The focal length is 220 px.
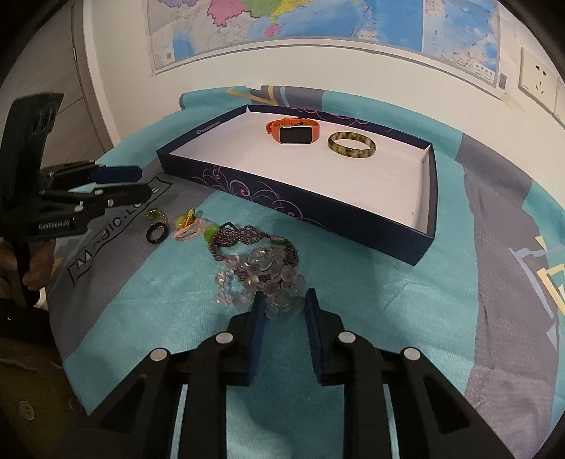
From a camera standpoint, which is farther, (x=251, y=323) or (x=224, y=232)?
(x=224, y=232)

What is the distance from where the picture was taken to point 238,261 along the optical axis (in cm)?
14.4

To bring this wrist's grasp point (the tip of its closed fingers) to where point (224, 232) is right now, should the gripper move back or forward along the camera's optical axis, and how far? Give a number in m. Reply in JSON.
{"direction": "forward", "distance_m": 0.029}

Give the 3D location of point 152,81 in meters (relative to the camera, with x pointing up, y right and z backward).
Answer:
(0.588, -0.473, -0.502)

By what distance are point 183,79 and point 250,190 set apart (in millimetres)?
586

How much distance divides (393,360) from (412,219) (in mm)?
138

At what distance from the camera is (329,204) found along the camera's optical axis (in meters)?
0.14

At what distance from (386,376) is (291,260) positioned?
0.317ft

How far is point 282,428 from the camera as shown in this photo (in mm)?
80

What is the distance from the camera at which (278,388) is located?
0.10 m

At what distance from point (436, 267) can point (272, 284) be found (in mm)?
123

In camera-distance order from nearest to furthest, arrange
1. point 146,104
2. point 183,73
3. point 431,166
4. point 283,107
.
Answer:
1. point 431,166
2. point 283,107
3. point 183,73
4. point 146,104

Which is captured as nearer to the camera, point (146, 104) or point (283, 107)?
point (283, 107)

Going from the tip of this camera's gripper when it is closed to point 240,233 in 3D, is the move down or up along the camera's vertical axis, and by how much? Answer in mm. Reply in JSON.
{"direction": "up", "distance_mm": 44}

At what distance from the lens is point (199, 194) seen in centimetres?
20.3

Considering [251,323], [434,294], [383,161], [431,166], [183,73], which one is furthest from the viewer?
[183,73]

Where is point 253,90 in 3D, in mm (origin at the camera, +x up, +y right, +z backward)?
(331, -65, -378)

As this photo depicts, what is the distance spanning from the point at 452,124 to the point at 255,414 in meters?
0.44

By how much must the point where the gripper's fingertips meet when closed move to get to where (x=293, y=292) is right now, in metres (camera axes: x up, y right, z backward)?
(0.008, 0.005, 0.003)

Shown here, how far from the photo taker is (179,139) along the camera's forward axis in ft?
0.79

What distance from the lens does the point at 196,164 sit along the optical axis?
18.9cm

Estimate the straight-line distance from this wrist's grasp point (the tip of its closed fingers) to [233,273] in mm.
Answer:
40

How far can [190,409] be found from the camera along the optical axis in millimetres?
43

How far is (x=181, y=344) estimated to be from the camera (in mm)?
111

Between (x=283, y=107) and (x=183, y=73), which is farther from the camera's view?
(x=183, y=73)

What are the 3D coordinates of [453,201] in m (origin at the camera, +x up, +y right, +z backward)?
(0.047, 0.186, -0.181)

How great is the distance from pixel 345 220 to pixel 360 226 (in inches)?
0.44
